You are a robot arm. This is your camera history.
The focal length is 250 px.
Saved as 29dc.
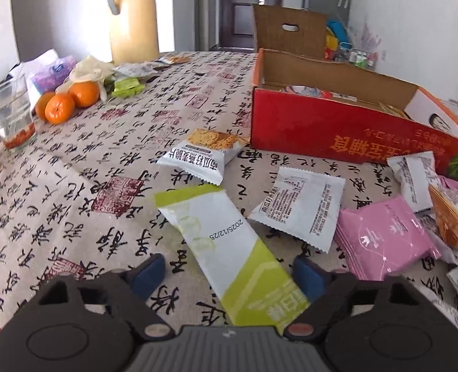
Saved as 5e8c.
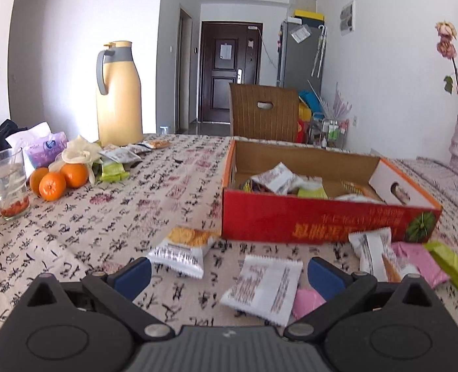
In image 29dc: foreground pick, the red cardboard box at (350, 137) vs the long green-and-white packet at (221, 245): long green-and-white packet
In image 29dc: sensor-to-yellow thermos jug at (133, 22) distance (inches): 19.3
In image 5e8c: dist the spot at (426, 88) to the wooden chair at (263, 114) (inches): 36.7
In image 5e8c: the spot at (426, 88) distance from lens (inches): 35.2
